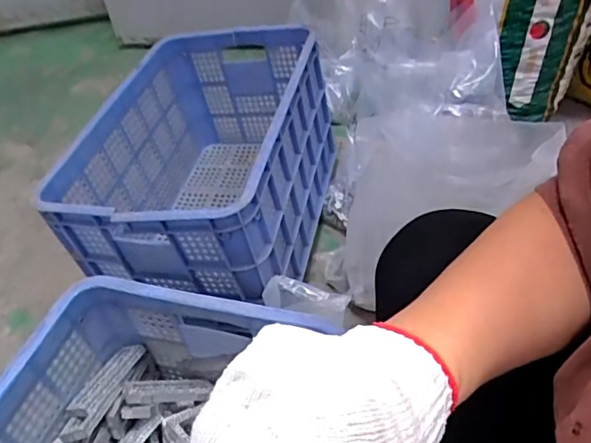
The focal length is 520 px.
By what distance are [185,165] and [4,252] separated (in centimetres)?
41.4

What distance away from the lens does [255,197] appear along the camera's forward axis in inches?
27.27

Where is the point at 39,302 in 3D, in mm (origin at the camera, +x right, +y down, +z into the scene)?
(-491, 156, 992)

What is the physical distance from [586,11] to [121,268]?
1.012m

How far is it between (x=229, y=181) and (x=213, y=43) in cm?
29.0

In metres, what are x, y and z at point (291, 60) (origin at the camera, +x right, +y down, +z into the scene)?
(-0.008, -0.326, 1.047)

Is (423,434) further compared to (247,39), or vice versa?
(247,39)

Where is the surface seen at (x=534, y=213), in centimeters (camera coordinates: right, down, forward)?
(15.0, -0.5, 32.4)

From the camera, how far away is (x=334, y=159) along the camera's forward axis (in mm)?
1159

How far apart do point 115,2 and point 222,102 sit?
2.224ft

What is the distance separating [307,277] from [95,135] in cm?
45.8

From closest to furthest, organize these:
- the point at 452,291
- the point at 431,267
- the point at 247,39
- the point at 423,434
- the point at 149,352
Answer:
the point at 423,434, the point at 452,291, the point at 431,267, the point at 149,352, the point at 247,39

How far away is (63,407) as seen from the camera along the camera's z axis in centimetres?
63.3

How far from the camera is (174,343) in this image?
2.292 ft

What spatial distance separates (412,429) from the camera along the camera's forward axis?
21.9 centimetres

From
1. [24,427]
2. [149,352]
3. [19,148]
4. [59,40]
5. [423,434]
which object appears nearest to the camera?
[423,434]

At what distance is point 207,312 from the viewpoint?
605mm

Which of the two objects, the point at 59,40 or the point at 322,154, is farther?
the point at 59,40

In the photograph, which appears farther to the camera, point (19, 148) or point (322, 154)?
point (19, 148)

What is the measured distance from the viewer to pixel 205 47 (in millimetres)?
1043

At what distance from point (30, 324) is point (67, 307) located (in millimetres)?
399

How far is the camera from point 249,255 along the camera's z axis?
0.722m

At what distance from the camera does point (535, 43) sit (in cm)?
104.1
